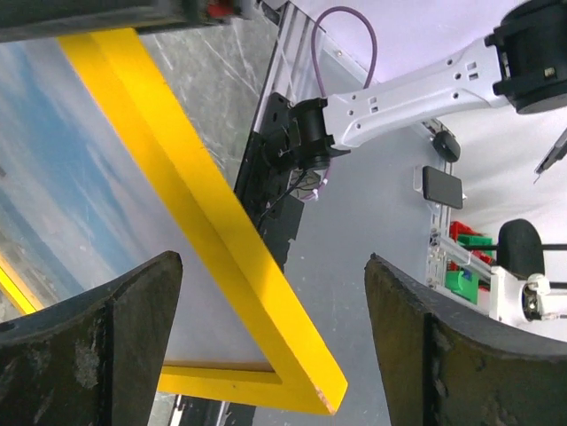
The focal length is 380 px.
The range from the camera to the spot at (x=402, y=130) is 85.7 centimeters.
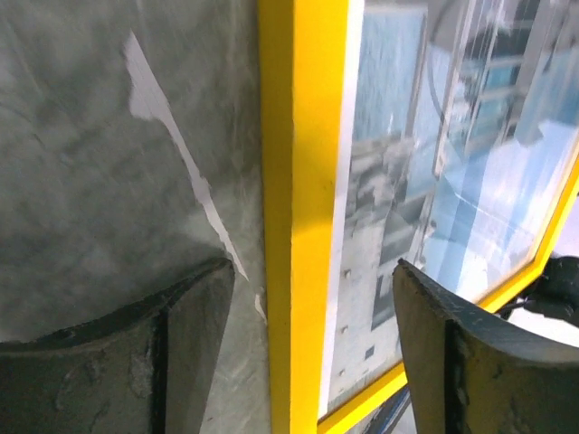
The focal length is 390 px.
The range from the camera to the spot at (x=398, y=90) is 16.0 centimeters.
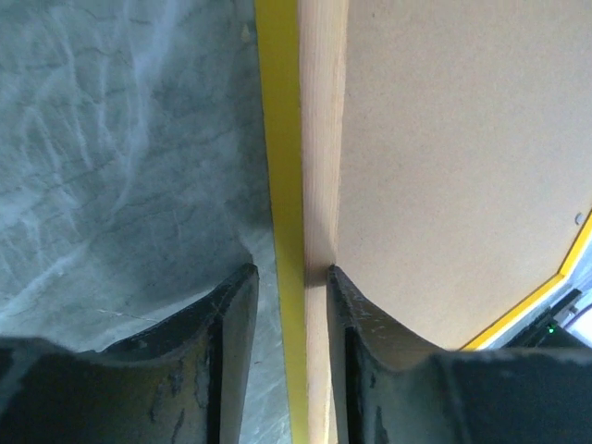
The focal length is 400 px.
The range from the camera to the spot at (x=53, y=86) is 8.7 centimeters.
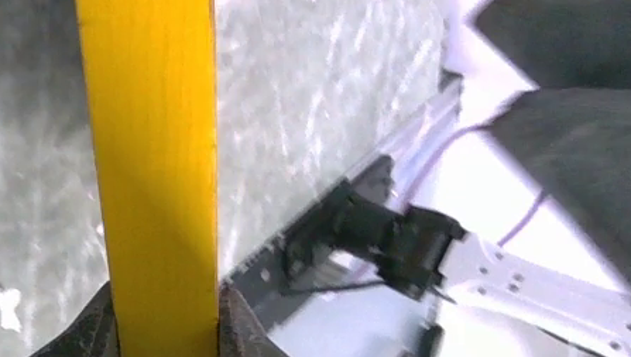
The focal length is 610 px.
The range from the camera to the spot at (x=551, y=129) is 13.1 centimeters.
